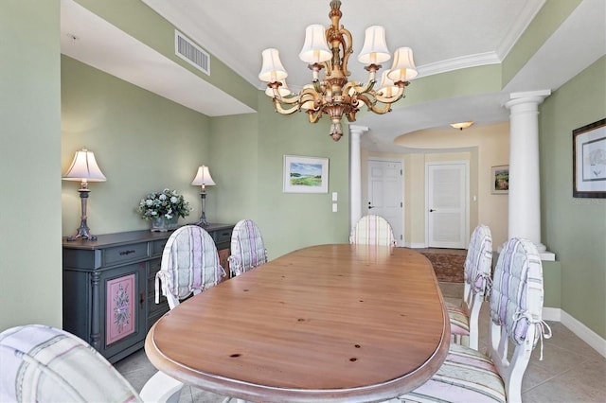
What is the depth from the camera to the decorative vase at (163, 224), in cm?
290.6
